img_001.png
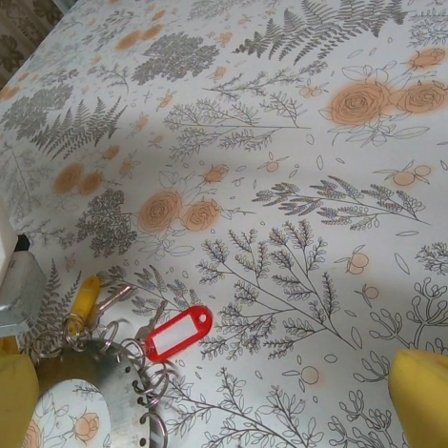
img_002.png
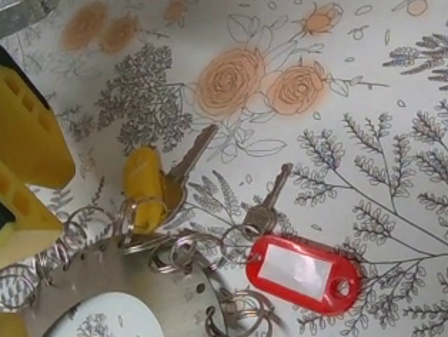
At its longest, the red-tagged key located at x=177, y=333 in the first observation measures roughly 5.1 centimetres.
